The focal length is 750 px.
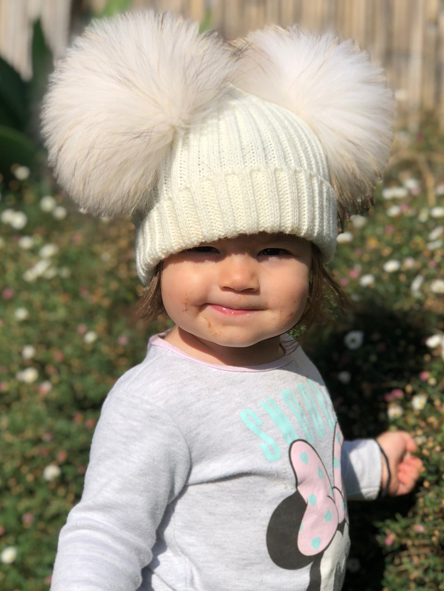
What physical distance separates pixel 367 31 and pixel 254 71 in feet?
10.6

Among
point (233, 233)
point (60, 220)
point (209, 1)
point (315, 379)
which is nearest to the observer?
point (233, 233)

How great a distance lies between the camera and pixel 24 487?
111 inches

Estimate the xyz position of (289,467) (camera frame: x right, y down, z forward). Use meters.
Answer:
(0.14, 0.37, 1.60)

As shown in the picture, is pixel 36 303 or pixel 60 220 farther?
pixel 60 220

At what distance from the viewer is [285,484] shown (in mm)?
1596

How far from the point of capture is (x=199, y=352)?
1.70 metres

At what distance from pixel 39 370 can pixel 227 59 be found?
76.1 inches

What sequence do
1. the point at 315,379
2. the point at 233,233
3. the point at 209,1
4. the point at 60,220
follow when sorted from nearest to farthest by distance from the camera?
the point at 233,233 < the point at 315,379 < the point at 60,220 < the point at 209,1

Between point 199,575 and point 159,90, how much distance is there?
103cm

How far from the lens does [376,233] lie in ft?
10.6

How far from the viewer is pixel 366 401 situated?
2.52m

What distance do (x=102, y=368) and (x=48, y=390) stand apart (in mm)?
241

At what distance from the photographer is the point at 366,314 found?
2.73 meters

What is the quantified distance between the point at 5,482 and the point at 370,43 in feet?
11.1

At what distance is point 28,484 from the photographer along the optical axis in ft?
9.26

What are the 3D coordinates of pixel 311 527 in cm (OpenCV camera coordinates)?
(20, 51, 162)

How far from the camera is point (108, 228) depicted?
12.2 feet

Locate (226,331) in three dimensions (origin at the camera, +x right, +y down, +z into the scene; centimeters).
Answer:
(1, 8, 158)

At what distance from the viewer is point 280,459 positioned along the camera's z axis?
5.23ft

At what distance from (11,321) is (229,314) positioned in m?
2.14

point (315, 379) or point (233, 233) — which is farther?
point (315, 379)

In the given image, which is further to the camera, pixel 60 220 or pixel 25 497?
pixel 60 220
